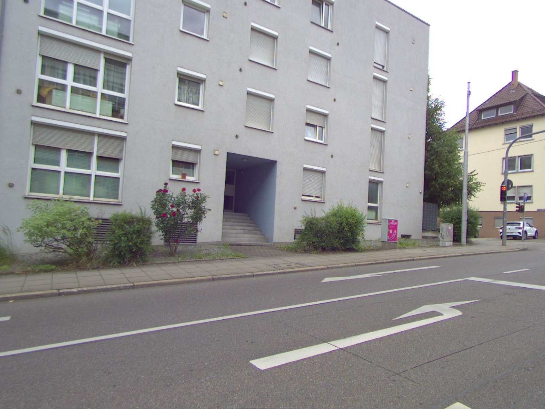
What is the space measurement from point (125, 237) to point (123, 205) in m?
2.76

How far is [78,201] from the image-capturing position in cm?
1071

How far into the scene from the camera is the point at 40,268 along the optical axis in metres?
7.99

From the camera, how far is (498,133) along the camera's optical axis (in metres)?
35.7

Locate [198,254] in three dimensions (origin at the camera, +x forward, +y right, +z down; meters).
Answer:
(10.62, -2.37, 1.53)

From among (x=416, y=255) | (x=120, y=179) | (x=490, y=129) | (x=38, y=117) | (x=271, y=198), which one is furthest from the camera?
(x=490, y=129)

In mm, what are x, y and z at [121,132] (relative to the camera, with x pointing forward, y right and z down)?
(11449, -5257, -2422)

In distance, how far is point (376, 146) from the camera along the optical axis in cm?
1899

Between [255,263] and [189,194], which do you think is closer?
[255,263]

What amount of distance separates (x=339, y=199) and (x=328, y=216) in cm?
441

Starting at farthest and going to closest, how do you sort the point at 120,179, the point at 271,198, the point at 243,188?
the point at 243,188, the point at 271,198, the point at 120,179

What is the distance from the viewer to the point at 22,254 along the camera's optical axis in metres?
9.46

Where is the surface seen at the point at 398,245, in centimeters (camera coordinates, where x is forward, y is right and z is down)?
(1525, 560, 175)

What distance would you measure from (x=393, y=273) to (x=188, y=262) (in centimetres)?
553

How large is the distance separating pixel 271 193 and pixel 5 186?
9.60 metres

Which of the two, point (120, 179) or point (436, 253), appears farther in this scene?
point (436, 253)

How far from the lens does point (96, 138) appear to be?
1114 centimetres

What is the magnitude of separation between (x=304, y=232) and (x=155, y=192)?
19.4 feet

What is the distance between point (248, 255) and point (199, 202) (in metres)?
2.30

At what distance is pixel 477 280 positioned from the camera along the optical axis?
26.0 feet

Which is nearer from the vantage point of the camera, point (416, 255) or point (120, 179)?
point (120, 179)

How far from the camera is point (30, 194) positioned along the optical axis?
32.7 ft

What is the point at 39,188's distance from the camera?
10.3 meters
